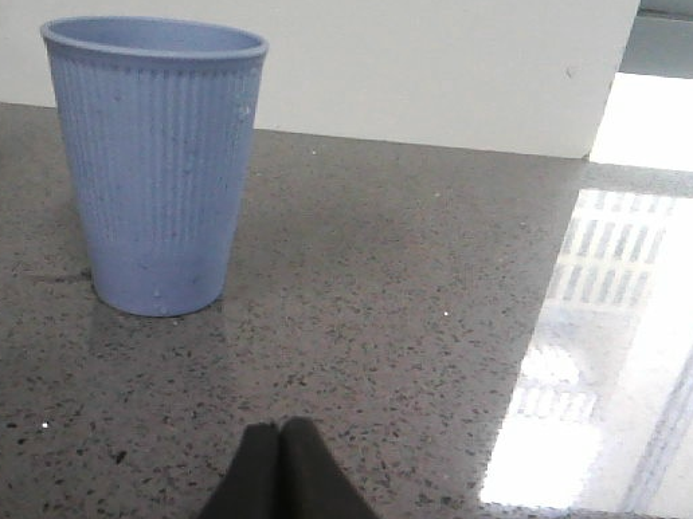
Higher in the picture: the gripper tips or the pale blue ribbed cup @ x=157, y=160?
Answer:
The pale blue ribbed cup @ x=157, y=160
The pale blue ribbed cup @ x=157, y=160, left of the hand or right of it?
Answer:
Left
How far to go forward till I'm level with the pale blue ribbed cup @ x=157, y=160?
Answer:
5.3 in
